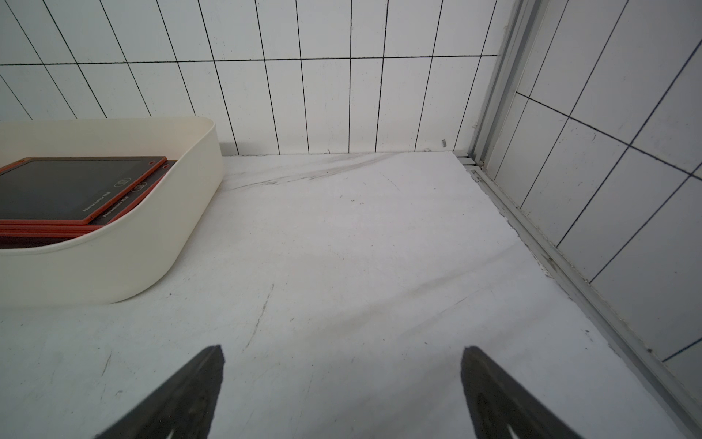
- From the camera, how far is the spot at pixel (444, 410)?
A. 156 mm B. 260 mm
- A
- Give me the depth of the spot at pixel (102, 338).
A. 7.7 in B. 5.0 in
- A
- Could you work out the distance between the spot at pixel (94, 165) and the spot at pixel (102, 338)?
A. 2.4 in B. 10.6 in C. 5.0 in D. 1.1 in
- B
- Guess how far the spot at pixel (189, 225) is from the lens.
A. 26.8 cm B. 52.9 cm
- A
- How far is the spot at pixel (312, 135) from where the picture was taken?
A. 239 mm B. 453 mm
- B
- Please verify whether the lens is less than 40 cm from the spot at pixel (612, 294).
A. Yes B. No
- A
